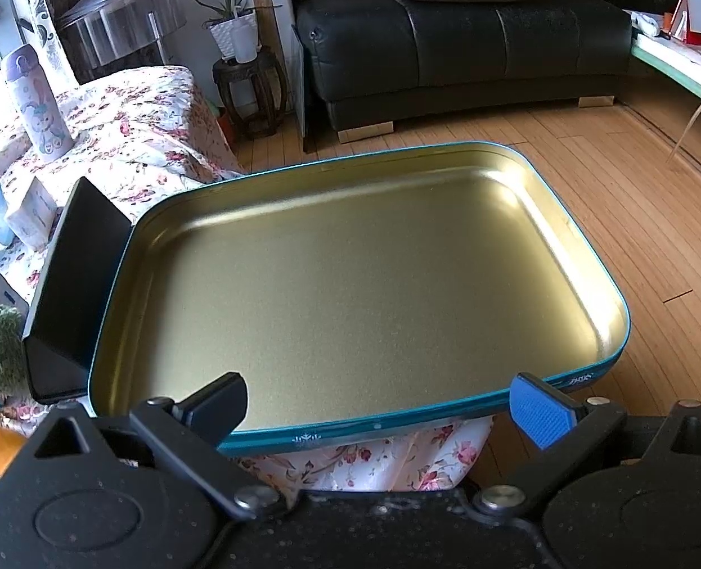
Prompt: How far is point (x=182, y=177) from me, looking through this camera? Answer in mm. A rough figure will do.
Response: 374

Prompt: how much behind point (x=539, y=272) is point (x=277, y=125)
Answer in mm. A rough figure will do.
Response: 971

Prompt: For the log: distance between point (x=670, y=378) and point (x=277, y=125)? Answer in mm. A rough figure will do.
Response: 1215

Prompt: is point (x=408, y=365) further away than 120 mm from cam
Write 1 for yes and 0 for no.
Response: 1

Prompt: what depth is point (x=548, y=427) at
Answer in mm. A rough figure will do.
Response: 95

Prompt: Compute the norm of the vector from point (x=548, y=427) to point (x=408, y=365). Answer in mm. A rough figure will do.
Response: 134

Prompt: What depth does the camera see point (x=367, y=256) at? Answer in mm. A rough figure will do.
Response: 283

